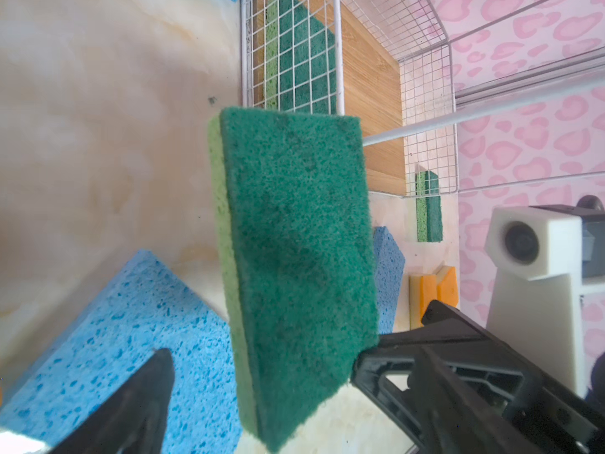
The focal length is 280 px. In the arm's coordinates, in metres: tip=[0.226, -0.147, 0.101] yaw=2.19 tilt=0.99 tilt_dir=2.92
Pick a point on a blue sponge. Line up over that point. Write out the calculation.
Blue sponge: pixel (146, 314)
Going straight down, the gripper lands at: (265, 357)
Error right in the picture ≈ -0.013 m
Error up in the picture ≈ 0.006 m
Picture right, in the arm's axes = (cos(yaw), sin(yaw)) = (cos(2.19), sin(2.19)) = (-0.580, 0.814)
Picture up, in the arm's axes = (-sin(yaw), cos(yaw)) = (-0.814, -0.580)
Move = error right × picture right + error up × picture up = -0.013 × (-0.580, 0.814) + 0.006 × (-0.814, -0.580) = (0.003, -0.014) m
Target = tip + move = (0.226, -0.147) + (0.003, -0.014) = (0.229, -0.161) m
Length of the move = √(0.003² + (-0.014)²) = 0.014 m
Lined up before moving (within 0.02 m)? 0.014 < 0.02, so yes
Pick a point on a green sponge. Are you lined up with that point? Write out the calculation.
Green sponge: pixel (288, 161)
Going straight down, the gripper lands at: (265, 357)
Error right in the picture ≈ 0.004 m
Error up in the picture ≈ 0.068 m
Picture right, in the arm's axes = (cos(yaw), sin(yaw)) = (cos(2.19), sin(2.19)) = (-0.580, 0.814)
Picture up, in the arm's axes = (-sin(yaw), cos(yaw)) = (-0.814, -0.580)
Move = error right × picture right + error up × picture up = 0.004 × (-0.580, 0.814) + 0.068 × (-0.814, -0.580) = (-0.058, -0.036) m
Target = tip + move = (0.226, -0.147) + (-0.058, -0.036) = (0.168, -0.183) m
Length of the move = √((-0.058)² + (-0.036)²) = 0.068 m
Lined up (within 0.02 m)? 0.068 ≥ 0.02, so no
